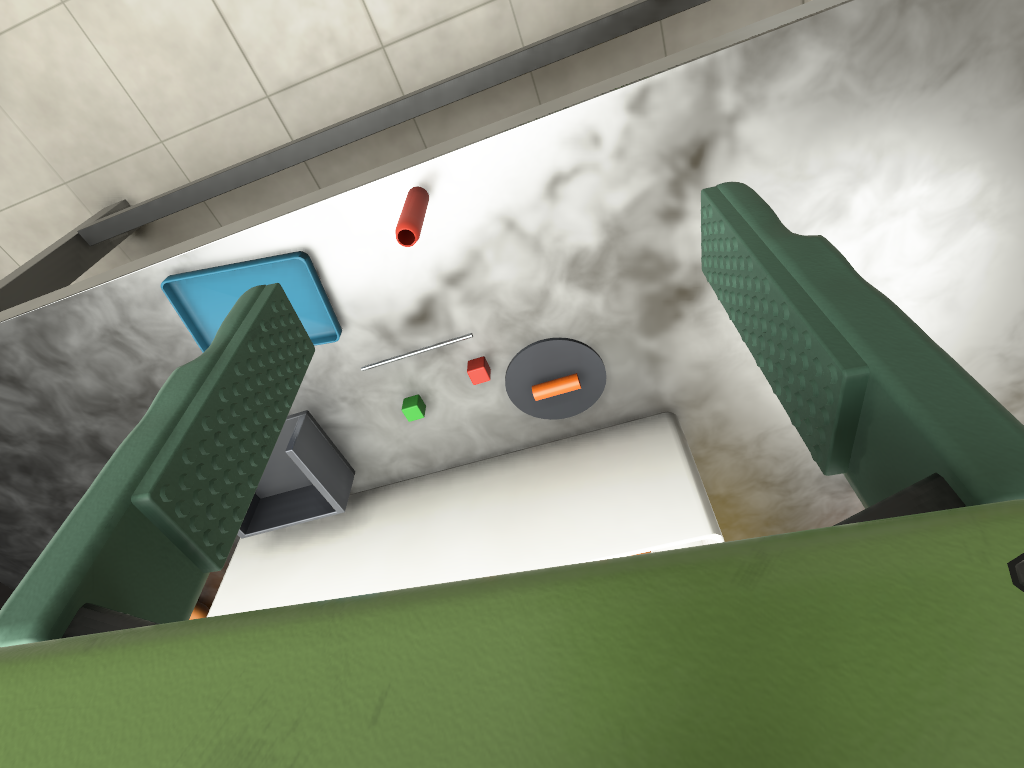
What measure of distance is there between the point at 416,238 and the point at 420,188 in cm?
10.2

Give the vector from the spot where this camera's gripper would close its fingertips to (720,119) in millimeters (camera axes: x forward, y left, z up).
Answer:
(433, -219, 243)

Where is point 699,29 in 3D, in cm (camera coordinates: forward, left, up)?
(125.5, -41.8, 79.0)

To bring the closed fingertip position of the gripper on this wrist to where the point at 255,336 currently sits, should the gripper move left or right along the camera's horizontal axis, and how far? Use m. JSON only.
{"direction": "left", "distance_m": 0.053}

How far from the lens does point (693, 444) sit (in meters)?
0.869

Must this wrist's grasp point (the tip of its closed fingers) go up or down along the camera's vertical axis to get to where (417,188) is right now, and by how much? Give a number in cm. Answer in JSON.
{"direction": "up", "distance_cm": 18.3}

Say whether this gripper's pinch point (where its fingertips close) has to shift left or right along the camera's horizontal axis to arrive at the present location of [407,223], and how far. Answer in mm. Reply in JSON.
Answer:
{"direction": "left", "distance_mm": 94}

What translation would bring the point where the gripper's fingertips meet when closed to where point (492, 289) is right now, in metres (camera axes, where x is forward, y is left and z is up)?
(0.550, 0.019, 0.089)

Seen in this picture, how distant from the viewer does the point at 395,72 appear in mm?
1296

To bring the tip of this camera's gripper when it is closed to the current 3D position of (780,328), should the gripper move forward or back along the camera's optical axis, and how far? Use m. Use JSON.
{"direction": "back", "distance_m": 0.048}

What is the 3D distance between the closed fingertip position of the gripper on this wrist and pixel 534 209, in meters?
0.517

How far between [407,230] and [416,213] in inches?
0.88

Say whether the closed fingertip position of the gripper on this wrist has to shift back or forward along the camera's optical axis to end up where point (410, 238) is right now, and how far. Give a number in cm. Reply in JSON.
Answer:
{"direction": "forward", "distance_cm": 41.7}

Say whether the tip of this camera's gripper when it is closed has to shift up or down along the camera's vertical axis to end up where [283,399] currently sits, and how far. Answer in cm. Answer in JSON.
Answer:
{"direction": "down", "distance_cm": 3.1}

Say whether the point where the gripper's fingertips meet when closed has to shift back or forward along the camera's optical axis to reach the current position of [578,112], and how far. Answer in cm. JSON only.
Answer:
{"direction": "forward", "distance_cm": 42.6}

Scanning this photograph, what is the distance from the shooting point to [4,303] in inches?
43.07

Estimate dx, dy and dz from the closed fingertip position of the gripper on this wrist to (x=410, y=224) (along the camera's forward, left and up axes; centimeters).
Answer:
(39.3, 9.1, 12.5)

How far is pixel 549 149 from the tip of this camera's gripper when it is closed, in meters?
0.500

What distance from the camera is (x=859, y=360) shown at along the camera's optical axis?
0.078m
